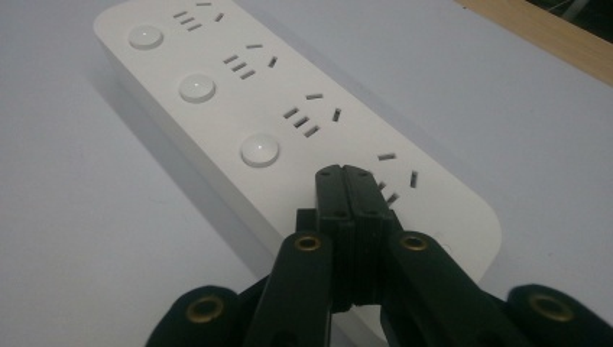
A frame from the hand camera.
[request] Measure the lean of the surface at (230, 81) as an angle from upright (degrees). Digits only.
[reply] 90
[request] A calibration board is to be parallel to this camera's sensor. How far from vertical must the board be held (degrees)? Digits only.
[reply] 59
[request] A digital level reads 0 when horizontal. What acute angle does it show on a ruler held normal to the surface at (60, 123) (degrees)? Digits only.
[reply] 90
